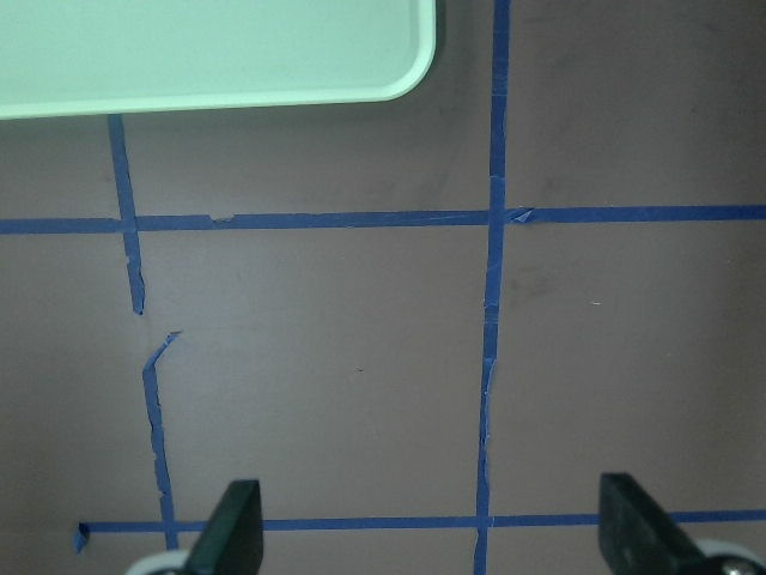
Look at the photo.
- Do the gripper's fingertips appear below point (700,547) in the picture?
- No
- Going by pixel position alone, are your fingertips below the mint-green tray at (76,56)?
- Yes
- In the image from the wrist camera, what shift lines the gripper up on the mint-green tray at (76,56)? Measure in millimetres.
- 204 millimetres left; 181 millimetres up
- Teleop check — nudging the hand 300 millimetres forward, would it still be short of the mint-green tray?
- No
